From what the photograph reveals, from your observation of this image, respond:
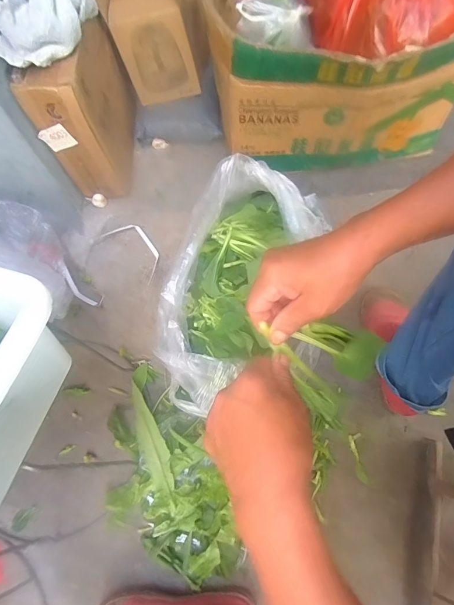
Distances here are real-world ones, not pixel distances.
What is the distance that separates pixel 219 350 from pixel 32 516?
407 mm

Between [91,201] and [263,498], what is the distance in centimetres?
72.8

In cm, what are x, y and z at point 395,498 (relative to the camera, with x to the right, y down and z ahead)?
(27.8, 32.4, 53.6)

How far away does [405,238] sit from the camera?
9.62 inches

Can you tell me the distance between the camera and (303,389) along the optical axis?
298 mm

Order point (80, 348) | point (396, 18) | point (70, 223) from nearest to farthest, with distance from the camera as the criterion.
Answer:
point (396, 18), point (80, 348), point (70, 223)

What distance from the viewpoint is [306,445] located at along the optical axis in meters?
0.223

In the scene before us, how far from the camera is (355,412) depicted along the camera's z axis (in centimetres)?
60.1

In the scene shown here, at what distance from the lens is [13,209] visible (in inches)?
28.28

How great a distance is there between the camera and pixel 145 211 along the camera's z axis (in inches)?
29.78

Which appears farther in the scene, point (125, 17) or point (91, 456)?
point (125, 17)

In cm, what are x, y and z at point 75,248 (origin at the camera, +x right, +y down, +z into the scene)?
(-33.0, -11.7, 78.3)

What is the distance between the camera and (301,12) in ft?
2.007

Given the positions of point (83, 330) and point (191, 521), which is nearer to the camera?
point (191, 521)

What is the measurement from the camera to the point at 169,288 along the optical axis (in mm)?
564

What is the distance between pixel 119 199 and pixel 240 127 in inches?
12.11

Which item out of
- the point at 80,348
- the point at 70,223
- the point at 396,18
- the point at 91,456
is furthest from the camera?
the point at 70,223

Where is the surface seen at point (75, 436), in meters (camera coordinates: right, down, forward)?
(-0.272, 0.245, 0.631)

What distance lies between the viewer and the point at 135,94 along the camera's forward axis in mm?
799

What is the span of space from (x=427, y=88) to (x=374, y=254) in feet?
1.681

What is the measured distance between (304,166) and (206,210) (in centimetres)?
26.5

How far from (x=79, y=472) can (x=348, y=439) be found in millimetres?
473
